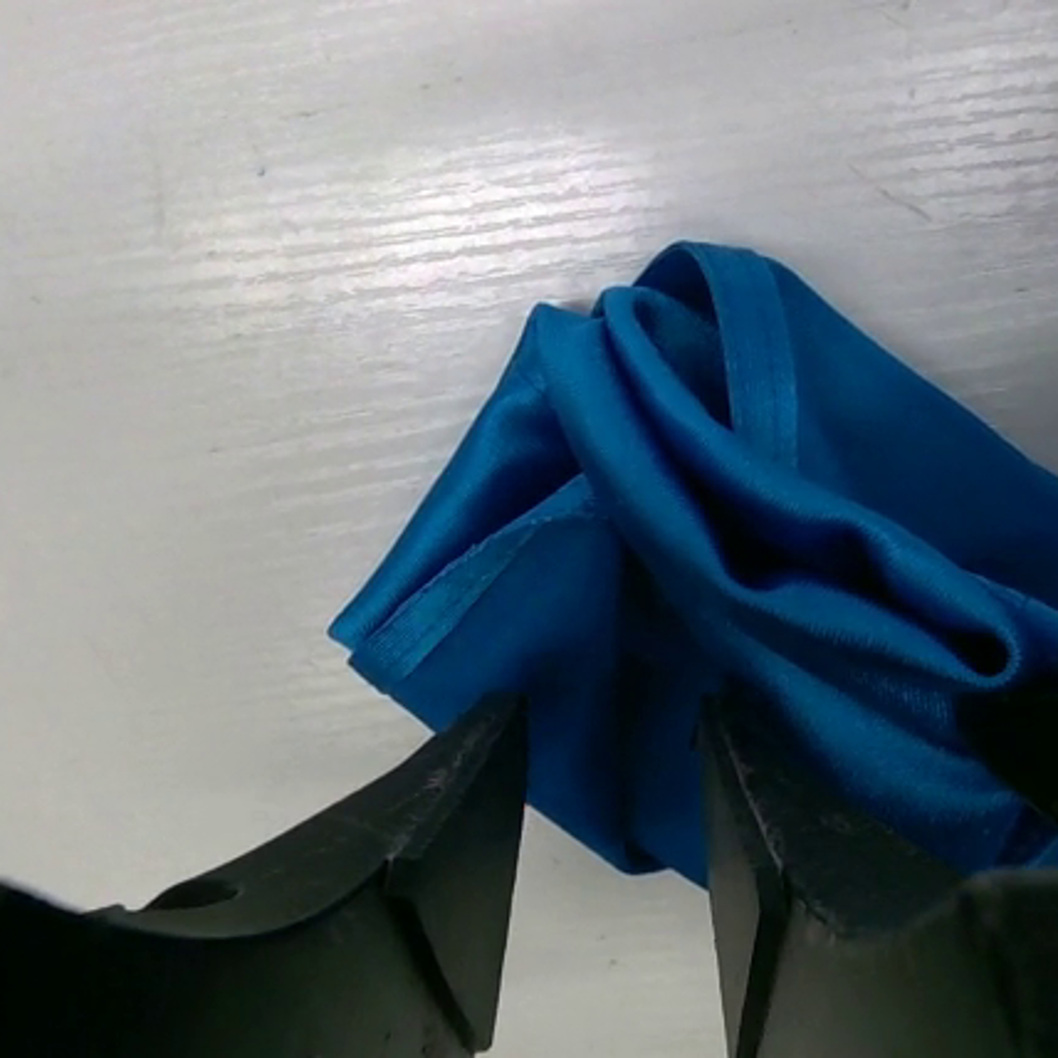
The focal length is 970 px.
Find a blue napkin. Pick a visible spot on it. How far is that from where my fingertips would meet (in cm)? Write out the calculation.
Where the fingertips would meet: pixel (609, 712), depth ≈ 14.9 cm
Blue napkin: pixel (703, 488), depth ≈ 12.4 cm
Forward = object depth − fingertip depth = 12.4 − 14.9 = -2.5 cm
Right of the fingertips ≈ 1.3 cm
Down from the fingertips ≈ -3.1 cm
Distance = √(forward² + right² + down²) = √((-2.5)² + 1.3² + (-3.1)²) = 4.2 cm
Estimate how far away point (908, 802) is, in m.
0.123
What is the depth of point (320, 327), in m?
0.156
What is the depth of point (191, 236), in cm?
15.3
